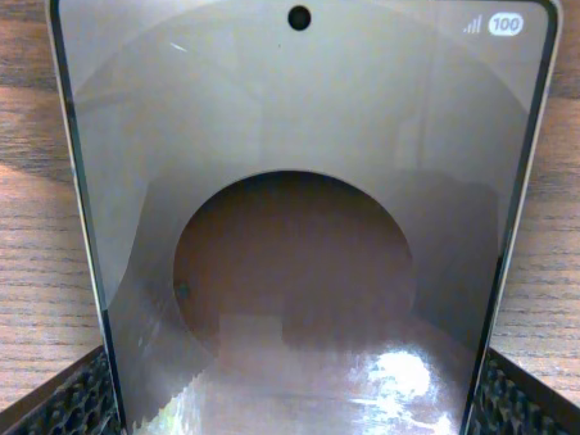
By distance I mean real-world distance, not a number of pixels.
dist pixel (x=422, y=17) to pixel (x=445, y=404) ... 81 millimetres
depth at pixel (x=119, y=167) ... 79 millimetres
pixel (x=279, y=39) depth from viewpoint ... 68 millimetres
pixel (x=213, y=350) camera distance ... 93 millimetres
